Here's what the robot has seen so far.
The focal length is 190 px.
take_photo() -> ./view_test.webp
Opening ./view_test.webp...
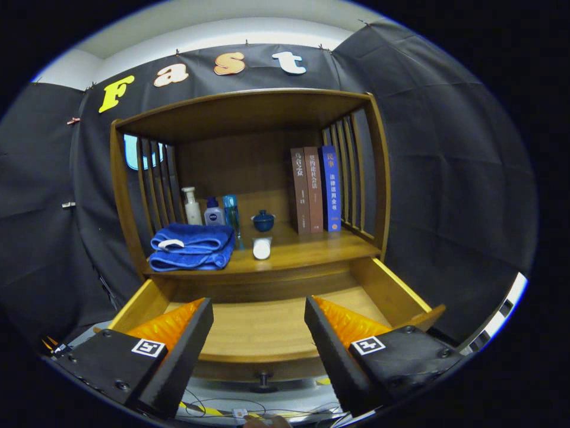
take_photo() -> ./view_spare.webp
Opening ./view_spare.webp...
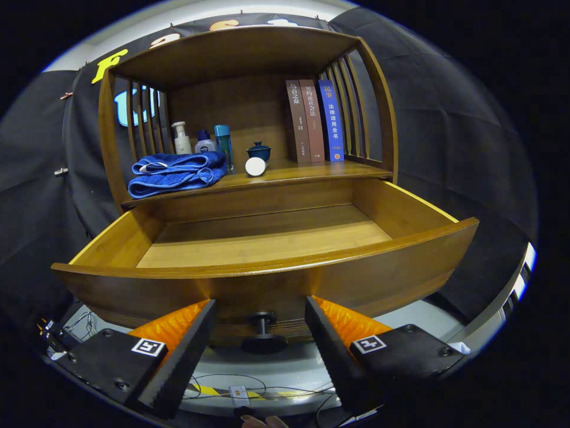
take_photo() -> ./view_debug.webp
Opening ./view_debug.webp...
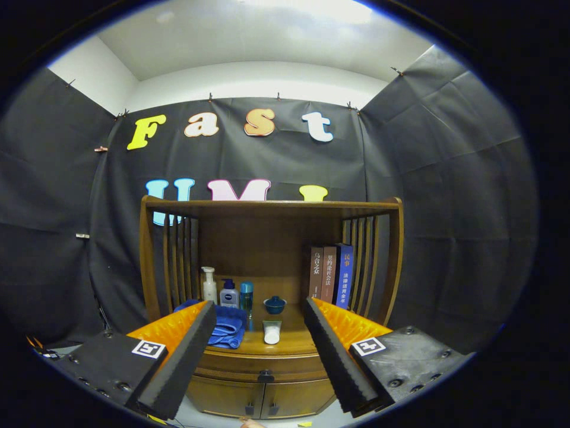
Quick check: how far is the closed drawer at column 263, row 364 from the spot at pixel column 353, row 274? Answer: Around 387 millimetres.
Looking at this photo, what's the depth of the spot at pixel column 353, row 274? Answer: Around 547 millimetres.
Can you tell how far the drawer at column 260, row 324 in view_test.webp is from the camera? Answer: Around 340 millimetres.
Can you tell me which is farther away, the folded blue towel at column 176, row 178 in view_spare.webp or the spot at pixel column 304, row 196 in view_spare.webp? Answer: The spot at pixel column 304, row 196 in view_spare.webp.
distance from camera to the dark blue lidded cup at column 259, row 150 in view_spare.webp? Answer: Around 490 millimetres.
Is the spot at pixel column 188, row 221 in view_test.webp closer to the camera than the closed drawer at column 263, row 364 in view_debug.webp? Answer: No.
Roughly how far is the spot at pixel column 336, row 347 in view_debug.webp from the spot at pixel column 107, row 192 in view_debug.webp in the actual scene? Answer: Around 1454 millimetres.
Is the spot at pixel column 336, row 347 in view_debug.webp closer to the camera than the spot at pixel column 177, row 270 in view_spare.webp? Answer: Yes.
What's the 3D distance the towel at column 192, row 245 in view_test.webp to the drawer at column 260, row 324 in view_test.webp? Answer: Around 242 millimetres.
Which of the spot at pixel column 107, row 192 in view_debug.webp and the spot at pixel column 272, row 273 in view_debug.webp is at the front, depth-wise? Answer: The spot at pixel column 272, row 273 in view_debug.webp.
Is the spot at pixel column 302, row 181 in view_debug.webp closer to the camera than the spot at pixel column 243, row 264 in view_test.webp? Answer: No.
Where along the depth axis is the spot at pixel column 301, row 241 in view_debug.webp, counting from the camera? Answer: Around 697 millimetres.
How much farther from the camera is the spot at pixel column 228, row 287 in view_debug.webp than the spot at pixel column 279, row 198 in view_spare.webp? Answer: 112 millimetres.
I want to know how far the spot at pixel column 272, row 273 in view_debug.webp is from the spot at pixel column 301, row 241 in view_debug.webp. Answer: Around 168 millimetres.
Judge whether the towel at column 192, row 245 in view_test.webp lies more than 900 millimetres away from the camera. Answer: No.
